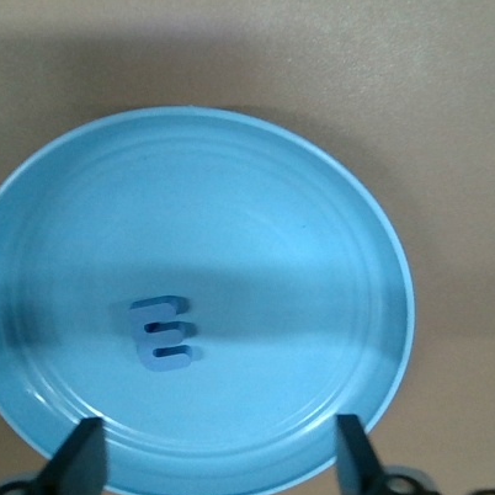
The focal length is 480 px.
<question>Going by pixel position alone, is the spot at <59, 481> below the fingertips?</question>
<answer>yes</answer>
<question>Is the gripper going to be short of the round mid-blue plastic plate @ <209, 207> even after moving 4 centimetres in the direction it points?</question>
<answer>yes</answer>
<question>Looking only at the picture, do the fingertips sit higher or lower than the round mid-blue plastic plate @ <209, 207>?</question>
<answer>lower</answer>
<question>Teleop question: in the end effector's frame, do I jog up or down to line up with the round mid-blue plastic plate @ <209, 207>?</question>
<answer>up</answer>
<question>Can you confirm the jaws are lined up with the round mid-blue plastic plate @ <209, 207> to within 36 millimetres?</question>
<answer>no</answer>
